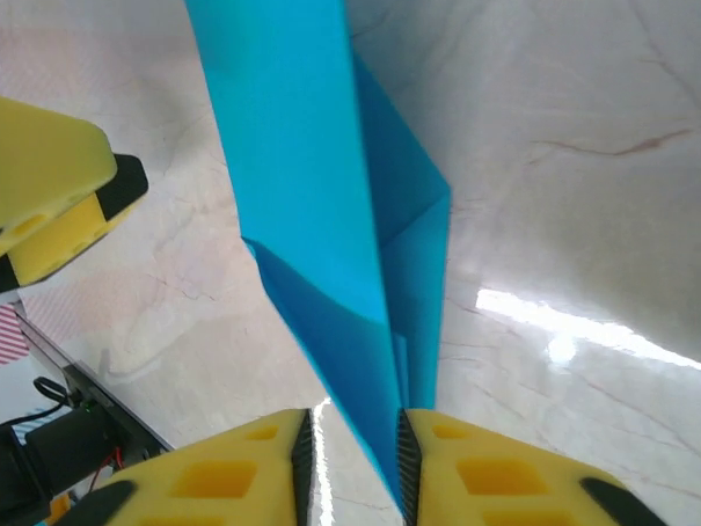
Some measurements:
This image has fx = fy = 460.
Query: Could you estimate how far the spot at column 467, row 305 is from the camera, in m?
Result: 0.133 m
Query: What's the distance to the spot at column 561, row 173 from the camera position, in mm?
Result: 104 mm
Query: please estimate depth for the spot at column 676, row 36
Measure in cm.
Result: 8.4 cm
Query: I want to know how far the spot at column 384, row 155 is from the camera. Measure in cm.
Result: 13.5 cm
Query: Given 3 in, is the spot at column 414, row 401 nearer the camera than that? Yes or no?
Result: no
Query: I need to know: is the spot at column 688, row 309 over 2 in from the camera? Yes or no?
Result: yes
